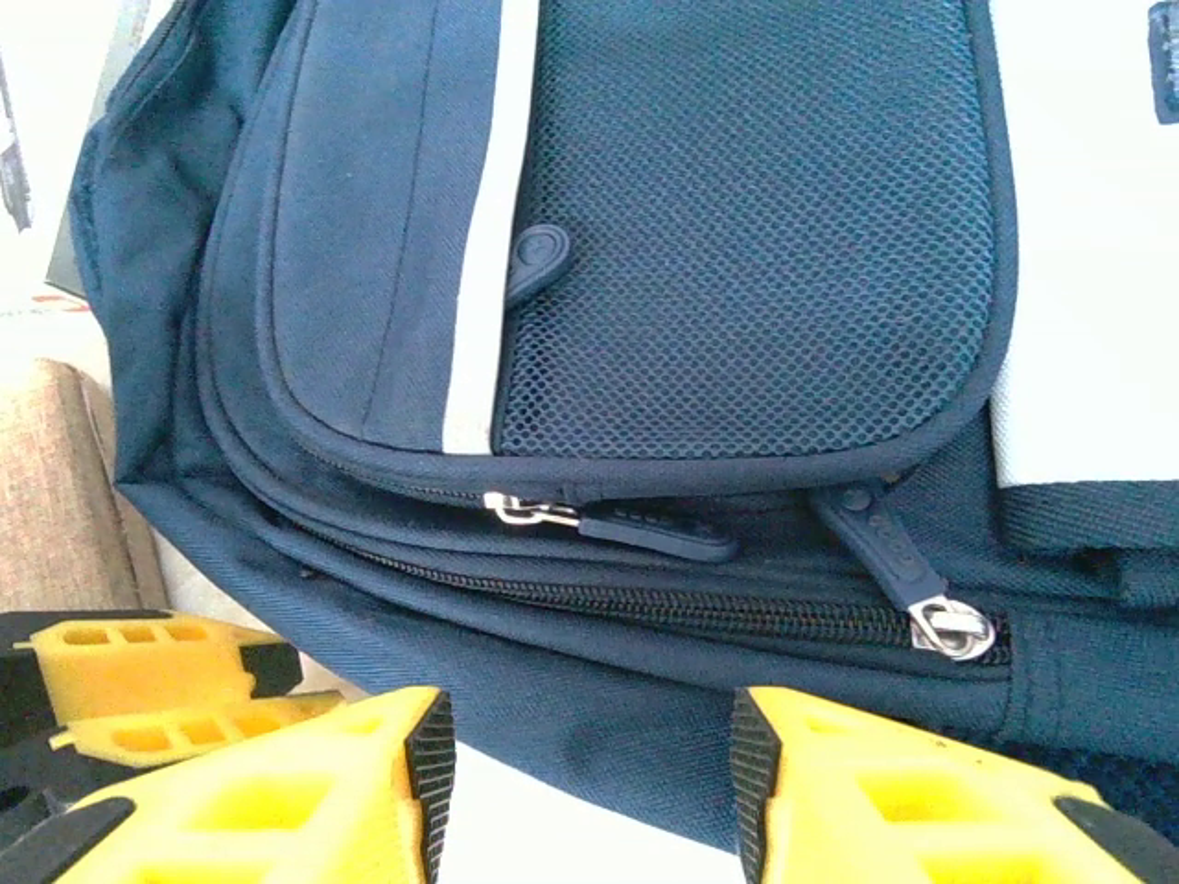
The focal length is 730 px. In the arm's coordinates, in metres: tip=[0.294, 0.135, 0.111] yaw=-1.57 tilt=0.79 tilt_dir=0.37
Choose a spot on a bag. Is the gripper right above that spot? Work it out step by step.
Bag: at (640, 280)
Where the gripper would land: (684, 700)
Gap right in the image: about -0.003 m
Gap up in the image: about 0.082 m
Image right, in the arm's axes = (cos(yaw), sin(yaw)) = (cos(-1.57), sin(-1.57)) = (0.001, -1.000)
Image up, in the arm's axes = (-sin(yaw), cos(yaw)) = (1.000, 0.001)
Move = gap right * image right + gap up * image up = -0.003 * (0.001, -1.000) + 0.082 * (1.000, 0.001) = (0.082, 0.003) m
New position = tip + move = (0.294, 0.135) + (0.082, 0.003) = (0.376, 0.138) m
Length of the move = sqrt(0.082^2 + 0.003^2) = 0.082 m
Lined up (within 0.02 m)? 0.082 >= 0.02, so no
